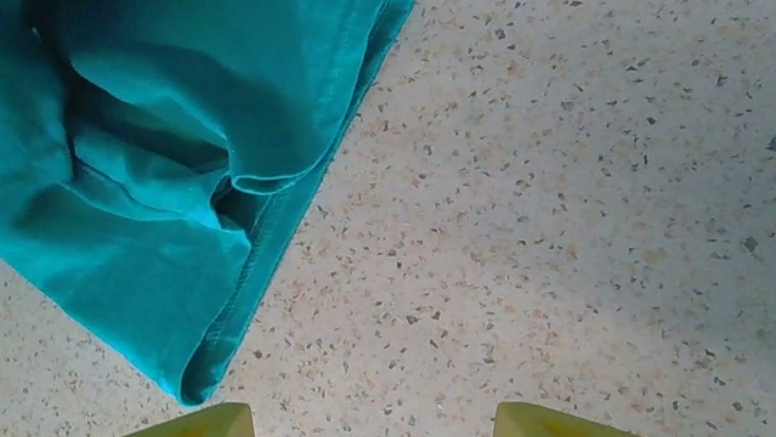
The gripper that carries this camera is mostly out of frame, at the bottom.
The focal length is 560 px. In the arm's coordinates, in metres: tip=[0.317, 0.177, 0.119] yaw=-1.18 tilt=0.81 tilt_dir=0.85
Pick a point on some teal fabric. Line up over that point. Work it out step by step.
Teal fabric: at (176, 112)
Spot straight below the gripper: (510, 395)
Error right in the picture ≈ -0.133 m
Error up in the picture ≈ 0.120 m
Picture right, in the arm's axes = (cos(yaw), sin(yaw)) = (cos(-1.18), sin(-1.18)) = (0.381, -0.925)
Picture up, in the arm's axes = (-sin(yaw), cos(yaw)) = (0.925, 0.381)
Move = error right · picture right + error up · picture up = -0.133 · (0.381, -0.925) + 0.120 · (0.925, 0.381) = (0.060, 0.169) m
New position = tip + move = (0.317, 0.177) + (0.060, 0.169) = (0.377, 0.346) m
Length of the move = √(0.060² + 0.169²) = 0.179 m
Lined up to begin with (within 0.02 m)? 0.179 ≥ 0.02, so no
